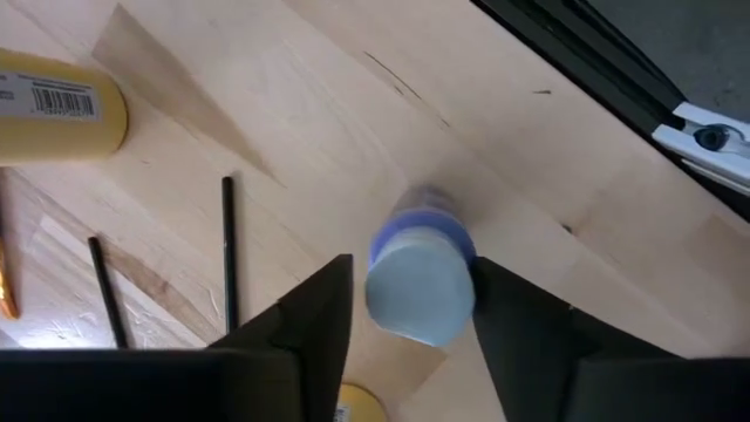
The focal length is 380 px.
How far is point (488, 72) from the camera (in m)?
0.176
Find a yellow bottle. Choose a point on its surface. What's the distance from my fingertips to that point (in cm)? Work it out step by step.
Where the fingertips would meet: at (413, 280), depth ~ 11.0 cm
Yellow bottle: at (63, 111), depth ~ 16.6 cm
Forward = object depth - fingertip depth = 16.6 - 11.0 = 5.6 cm
Right of the fingertips ~ -14.9 cm
Down from the fingertips ~ -6.4 cm
Straight-line distance = sqrt(forward**2 + right**2 + down**2) = sqrt(5.6**2 + (-14.9)**2 + (-6.4)**2) = 17.2 cm
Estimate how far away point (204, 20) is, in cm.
18.8
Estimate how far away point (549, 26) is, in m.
0.169
